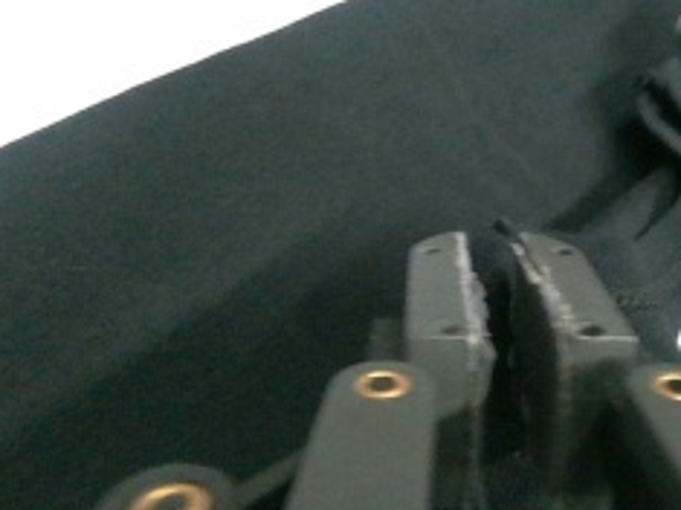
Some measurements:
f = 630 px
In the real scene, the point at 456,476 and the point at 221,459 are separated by 53 mm, point to point.
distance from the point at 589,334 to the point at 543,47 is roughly 157 mm
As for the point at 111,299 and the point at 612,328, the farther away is the point at 111,299.
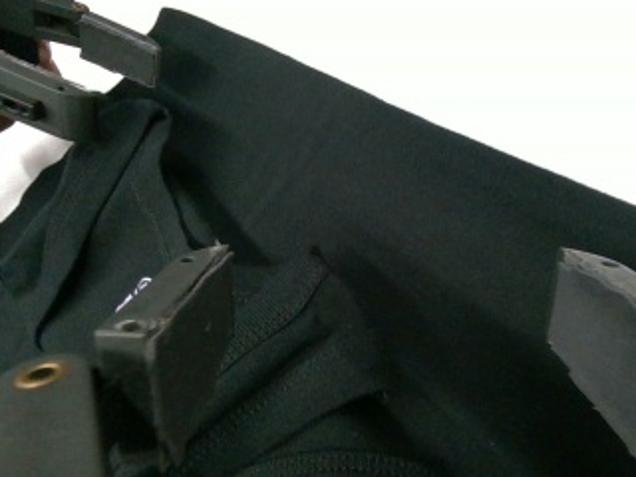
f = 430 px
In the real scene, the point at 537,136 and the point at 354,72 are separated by 97 mm, point to point.
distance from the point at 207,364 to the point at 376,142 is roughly 130 mm
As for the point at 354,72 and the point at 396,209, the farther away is the point at 354,72.
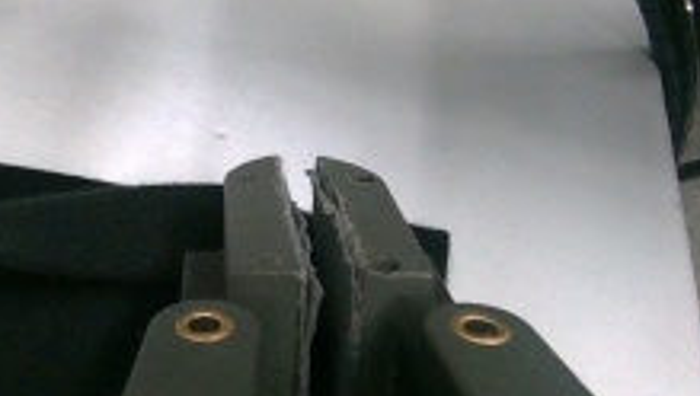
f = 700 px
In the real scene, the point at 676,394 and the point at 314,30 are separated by 125 mm, point to point.
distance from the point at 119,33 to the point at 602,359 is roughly 145 mm
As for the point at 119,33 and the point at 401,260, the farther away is the point at 119,33.
